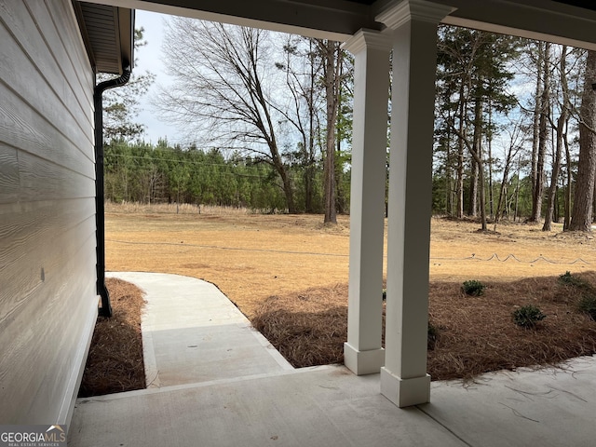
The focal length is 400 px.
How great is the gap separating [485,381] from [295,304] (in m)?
2.30

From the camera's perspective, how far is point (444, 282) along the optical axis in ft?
19.4

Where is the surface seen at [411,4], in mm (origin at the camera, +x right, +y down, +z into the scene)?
(624, -1209, 2191)

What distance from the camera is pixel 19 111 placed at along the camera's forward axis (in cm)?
126

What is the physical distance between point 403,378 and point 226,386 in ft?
3.67

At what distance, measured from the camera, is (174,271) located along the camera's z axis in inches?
287

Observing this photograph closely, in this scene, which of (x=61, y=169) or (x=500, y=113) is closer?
(x=61, y=169)

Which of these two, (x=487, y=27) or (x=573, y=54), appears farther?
(x=573, y=54)

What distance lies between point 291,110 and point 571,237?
12.8 meters

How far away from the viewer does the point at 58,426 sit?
64.9 inches

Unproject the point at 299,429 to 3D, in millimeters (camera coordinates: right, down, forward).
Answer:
(7, 1083, 2086)

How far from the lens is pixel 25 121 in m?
1.33

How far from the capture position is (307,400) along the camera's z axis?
2387 millimetres

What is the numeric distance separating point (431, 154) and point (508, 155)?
61.5 ft

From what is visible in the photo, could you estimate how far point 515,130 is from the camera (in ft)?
59.4

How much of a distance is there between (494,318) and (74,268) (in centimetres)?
379

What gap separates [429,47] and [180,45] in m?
17.3

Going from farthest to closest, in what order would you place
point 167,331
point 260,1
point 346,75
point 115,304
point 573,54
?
1. point 346,75
2. point 573,54
3. point 115,304
4. point 167,331
5. point 260,1

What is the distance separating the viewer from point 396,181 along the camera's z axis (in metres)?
2.36

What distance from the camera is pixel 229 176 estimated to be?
704 inches

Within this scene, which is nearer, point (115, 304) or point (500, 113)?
point (115, 304)

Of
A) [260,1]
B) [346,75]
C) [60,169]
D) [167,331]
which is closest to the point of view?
[60,169]

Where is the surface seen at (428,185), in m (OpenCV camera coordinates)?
(0.77, -0.22, 2.34)
